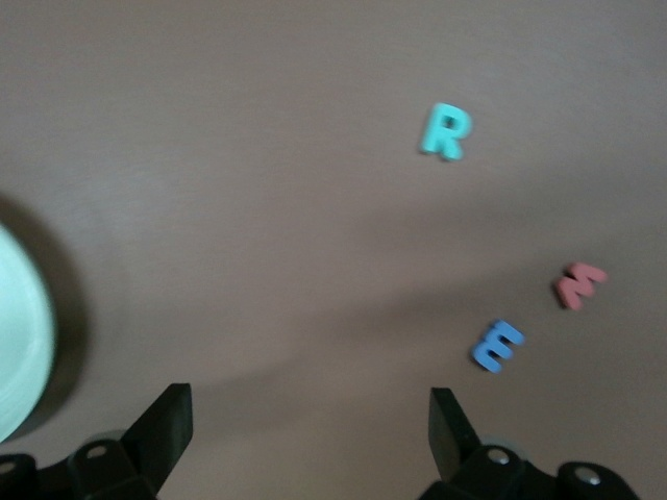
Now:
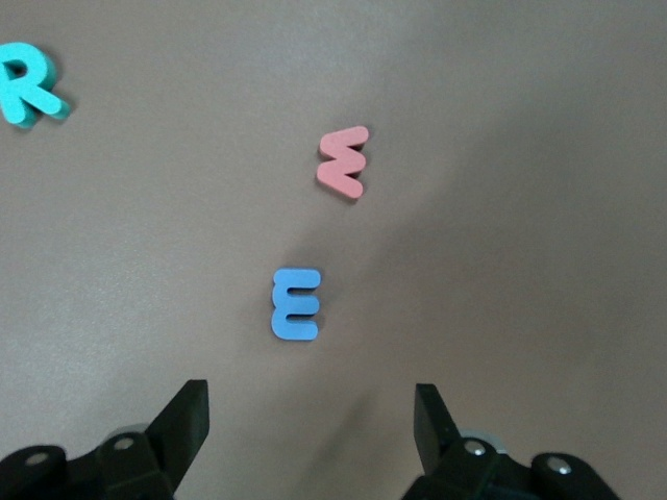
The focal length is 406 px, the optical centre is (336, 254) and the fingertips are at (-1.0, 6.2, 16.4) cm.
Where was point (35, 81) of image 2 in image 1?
[453, 135]
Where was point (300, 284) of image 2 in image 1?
[508, 337]
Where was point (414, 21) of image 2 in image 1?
out of view
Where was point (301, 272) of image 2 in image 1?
[513, 330]
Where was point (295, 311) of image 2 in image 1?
[495, 350]
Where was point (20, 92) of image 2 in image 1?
[441, 136]
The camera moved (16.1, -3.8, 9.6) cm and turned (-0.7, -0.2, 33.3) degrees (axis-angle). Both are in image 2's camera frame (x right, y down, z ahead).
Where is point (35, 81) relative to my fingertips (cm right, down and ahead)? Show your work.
In image 1: (453, 135)
Lens distortion: small
Corrected for the turn = (453, 135) rotated by (0.7, 0.2, -33.3) degrees = (369, 84)
Disparity in x = 369 - 35 = 334 px
Pixels from centre = 369 - 336 = 33 px
Depth = (focal length * move right - pixels from centre * move ahead) / disparity = (406 * 16.1 - 33 * 9.6) / 334 = (6536.6 - 316.8) / 334 = 6219.8 / 334 = 18.6 cm
Right of the camera ~ -14.0 cm
Down from the camera ~ -8.0 cm
From the fingertips = (right, down, depth) - fingertips = (-14.0, -8.0, 18.6) - (-1.0, 6.2, 16.4) = (-13.0, -14.2, 2.2) cm
Between the fingers? no
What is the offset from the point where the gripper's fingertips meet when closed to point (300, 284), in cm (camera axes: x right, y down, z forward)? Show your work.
In image 1: (508, 337)
Lens distortion: small
Corrected for the turn = (508, 337) rotated by (0.7, 0.2, -33.3) degrees = (525, 224)
Disparity in x = 525 - 300 = 225 px
Pixels from centre = 525 - 336 = 189 px
Depth = (focal length * move right - pixels from centre * move ahead) / disparity = (406 * 16.1 - 189 * 9.6) / 225 = (6536.6 - 1814.4) / 225 = 4722.2 / 225 = 21.0 cm
Right of the camera = (x - centre x) * depth / focal length = (300 - 336) * 21.0 / 406 = -1.9 cm
Down from the camera = (y - centre y) * depth / focal length = (284 - 254) * 21.0 / 406 = 1.6 cm
From the fingertips = (right, down, depth) - fingertips = (-1.9, 1.6, 21.0) - (-1.0, 6.2, 16.4) = (-0.9, -4.6, 4.6) cm
Between the fingers? no
